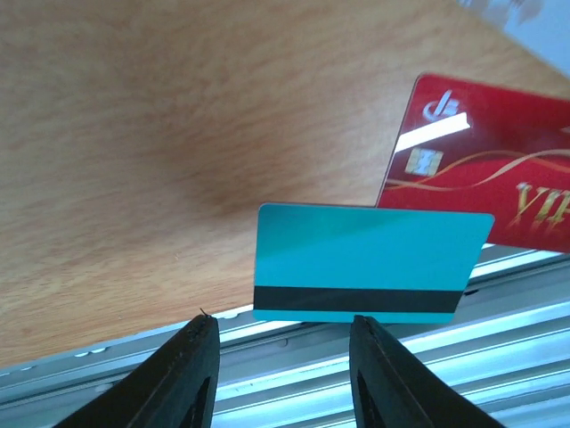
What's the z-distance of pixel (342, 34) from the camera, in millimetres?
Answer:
About 96 mm.
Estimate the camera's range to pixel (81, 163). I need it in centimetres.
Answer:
About 10.9 cm from the camera.
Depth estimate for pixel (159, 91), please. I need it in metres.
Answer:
Its depth is about 0.100 m.
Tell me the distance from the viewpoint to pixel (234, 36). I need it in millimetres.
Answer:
It's 95 mm away.
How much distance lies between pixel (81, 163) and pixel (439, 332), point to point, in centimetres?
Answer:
It's about 15.4 cm.
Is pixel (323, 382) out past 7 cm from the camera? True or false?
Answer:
true
